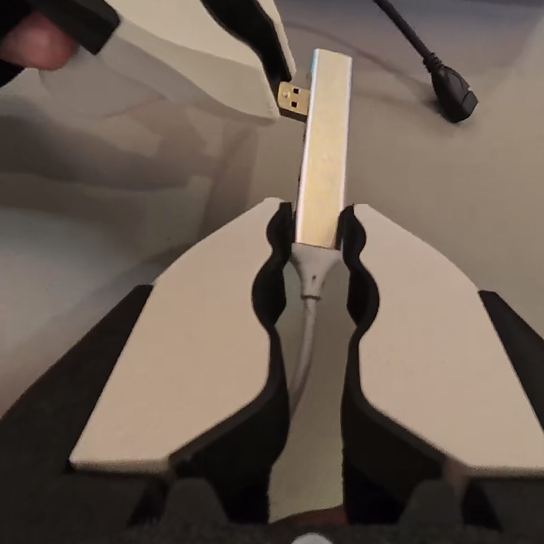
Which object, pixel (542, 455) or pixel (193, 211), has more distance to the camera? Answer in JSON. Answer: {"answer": "pixel (193, 211)"}
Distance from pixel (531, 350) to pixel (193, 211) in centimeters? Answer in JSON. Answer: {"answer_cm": 16.6}
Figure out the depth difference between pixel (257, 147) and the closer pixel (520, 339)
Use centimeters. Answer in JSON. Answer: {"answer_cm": 15.4}
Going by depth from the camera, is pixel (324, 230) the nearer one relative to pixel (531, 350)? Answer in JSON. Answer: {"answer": false}
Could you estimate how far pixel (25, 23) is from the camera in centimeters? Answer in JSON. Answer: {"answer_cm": 11.6}
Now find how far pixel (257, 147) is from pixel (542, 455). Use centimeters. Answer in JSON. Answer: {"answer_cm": 19.8}
